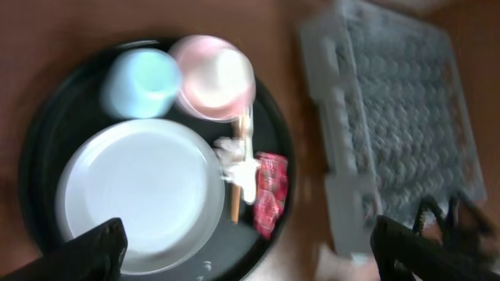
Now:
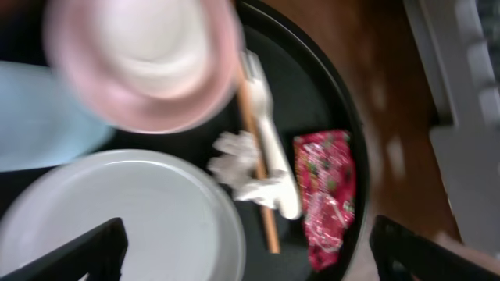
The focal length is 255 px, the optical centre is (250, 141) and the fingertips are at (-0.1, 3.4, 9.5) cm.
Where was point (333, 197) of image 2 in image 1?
[274, 196]
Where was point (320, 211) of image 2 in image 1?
[265, 201]
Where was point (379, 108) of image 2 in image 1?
[303, 156]
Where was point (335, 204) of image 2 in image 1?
[274, 200]
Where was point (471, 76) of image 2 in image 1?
[343, 145]
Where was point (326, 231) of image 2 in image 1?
[266, 215]
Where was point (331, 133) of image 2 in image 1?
[279, 157]
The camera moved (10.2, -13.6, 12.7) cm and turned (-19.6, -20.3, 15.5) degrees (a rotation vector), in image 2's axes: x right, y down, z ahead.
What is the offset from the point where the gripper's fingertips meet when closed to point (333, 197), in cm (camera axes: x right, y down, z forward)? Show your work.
Match in image 1: (274, 196)
Lens distortion: small
Without the rotation = (274, 196) rotated by (19.6, 20.3, -15.5) degrees = (375, 86)
Shift in y = 86 - 197 = -111 px
Pixels from centre = 86 - 141 = -55 px
Depth = (focal length × move down - pixels from centre × move ahead) / shift = (255 × (-13.6) - (-55) × 12.7) / (-111) = (-3468 - (-698.5)) / (-111) = -2769.5 / (-111) = 25.0 cm
Right of the camera = (x - centre x) × depth / focal length = (333 - 250) × 25.0 / 255 = 8.1 cm
Down from the camera = (y - centre y) × depth / focal length = (197 - 141) × 25.0 / 255 = 5.5 cm
From the fingertips = (right, down, depth) - fingertips = (8.1, 5.5, 25.0) - (-0.1, 3.4, 9.5) = (8.2, 2.1, 15.5) cm
Would closing now pinch that exact spot? no
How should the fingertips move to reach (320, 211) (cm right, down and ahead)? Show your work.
Match in image 1: (265, 201)
Lens distortion: small
Without the rotation = (265, 201) rotated by (19.6, 20.3, -15.5) degrees = (365, 94)
Shift in y = 94 - 211 = -117 px
Pixels from centre = 94 - 141 = -47 px
Depth = (focal length × move down - pixels from centre × move ahead) / shift = (255 × (-13.6) - (-47) × 12.7) / (-117) = (-3468 - (-596.9)) / (-117) = -2871.1 / (-117) = 24.5 cm
Right of the camera = (x - centre x) × depth / focal length = (320 - 250) × 24.5 / 255 = 6.7 cm
Down from the camera = (y - centre y) × depth / focal length = (211 - 141) × 24.5 / 255 = 6.7 cm
From the fingertips = (right, down, depth) - fingertips = (6.7, 6.7, 24.5) - (-0.1, 3.4, 9.5) = (6.8, 3.3, 15.0) cm
Would closing now pinch that exact spot? no
